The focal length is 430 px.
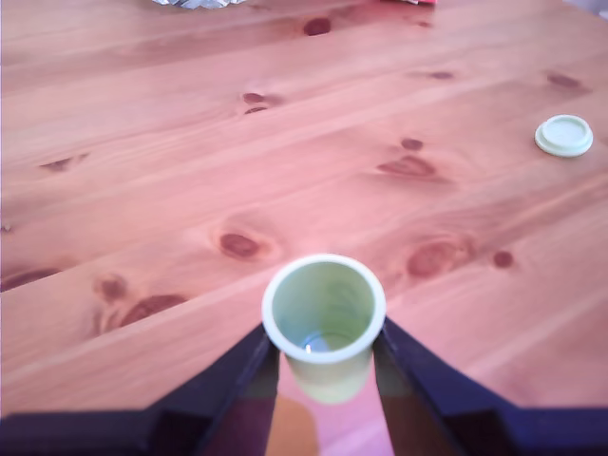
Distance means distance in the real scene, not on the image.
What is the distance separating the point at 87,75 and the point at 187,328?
0.832 feet

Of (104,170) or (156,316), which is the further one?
(104,170)

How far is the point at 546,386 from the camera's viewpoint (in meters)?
0.198

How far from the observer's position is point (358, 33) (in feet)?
1.391

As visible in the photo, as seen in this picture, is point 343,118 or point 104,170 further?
point 343,118

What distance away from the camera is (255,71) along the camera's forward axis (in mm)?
367

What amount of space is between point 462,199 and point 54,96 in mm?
308

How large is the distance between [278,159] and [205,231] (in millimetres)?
78

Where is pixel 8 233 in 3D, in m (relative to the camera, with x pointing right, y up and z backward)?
(-0.167, -0.001, -0.241)

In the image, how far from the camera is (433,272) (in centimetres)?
23.8

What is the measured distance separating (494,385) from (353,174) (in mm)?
152

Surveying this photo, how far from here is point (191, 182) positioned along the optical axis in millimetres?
275

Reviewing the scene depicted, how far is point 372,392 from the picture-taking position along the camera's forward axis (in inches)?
7.56

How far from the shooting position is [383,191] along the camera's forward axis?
10.95 inches

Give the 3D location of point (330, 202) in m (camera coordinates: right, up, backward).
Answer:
(0.015, 0.018, -0.269)

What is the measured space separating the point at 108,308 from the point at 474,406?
0.617 feet

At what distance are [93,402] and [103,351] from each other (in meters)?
0.023

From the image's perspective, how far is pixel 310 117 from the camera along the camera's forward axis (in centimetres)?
32.8

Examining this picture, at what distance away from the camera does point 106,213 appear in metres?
0.254

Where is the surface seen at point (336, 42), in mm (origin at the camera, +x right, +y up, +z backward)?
(28, 181, -410)

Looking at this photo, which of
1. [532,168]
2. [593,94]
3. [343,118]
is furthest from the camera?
[593,94]

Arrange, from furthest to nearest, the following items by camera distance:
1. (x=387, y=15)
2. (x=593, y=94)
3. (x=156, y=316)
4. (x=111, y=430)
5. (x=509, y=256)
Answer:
(x=387, y=15)
(x=593, y=94)
(x=509, y=256)
(x=156, y=316)
(x=111, y=430)

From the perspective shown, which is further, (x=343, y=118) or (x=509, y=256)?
(x=343, y=118)
